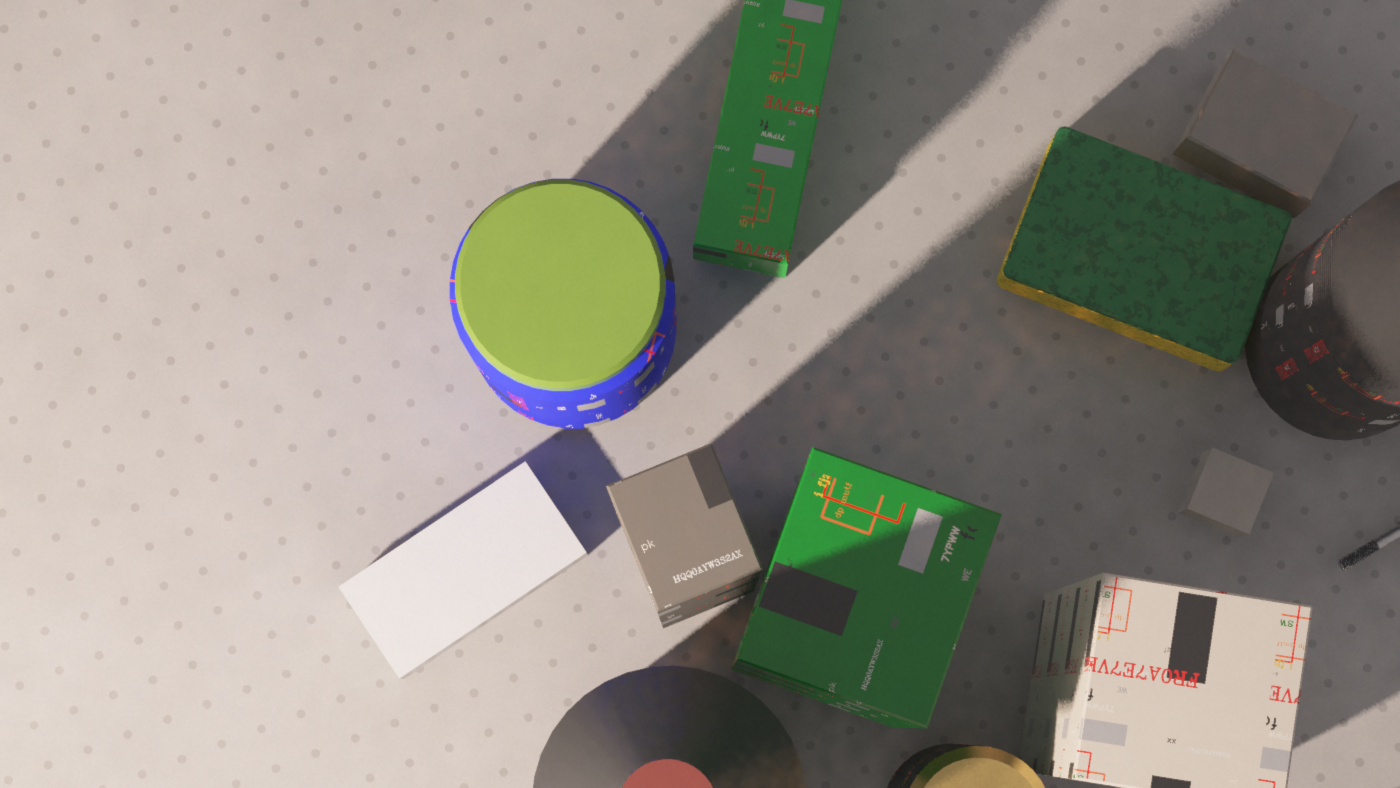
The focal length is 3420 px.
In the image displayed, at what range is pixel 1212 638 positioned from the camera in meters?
1.131

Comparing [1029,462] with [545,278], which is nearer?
[545,278]

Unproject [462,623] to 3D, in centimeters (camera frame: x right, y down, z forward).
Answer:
(-9.1, 8.8, 130.5)

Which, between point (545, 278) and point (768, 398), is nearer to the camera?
point (545, 278)

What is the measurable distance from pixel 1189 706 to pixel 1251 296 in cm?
22.9

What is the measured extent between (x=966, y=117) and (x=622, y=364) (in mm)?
220

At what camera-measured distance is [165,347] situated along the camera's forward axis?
1.338 metres

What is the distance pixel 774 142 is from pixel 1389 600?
298 millimetres

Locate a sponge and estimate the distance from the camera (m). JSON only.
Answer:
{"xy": [1144, 249], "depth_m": 1.305}

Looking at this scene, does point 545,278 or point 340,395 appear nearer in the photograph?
point 545,278

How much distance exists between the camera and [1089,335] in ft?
4.391

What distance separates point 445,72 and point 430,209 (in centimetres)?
5.5

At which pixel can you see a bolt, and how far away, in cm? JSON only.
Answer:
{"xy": [1370, 547], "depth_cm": 132.5}

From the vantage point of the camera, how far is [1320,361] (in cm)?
120.8

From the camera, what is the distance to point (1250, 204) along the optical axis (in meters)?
1.306

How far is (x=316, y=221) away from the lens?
134.3cm

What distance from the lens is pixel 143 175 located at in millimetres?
1344

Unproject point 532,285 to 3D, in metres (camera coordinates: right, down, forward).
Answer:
(-0.059, -0.038, 1.202)

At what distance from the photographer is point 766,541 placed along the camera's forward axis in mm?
1331
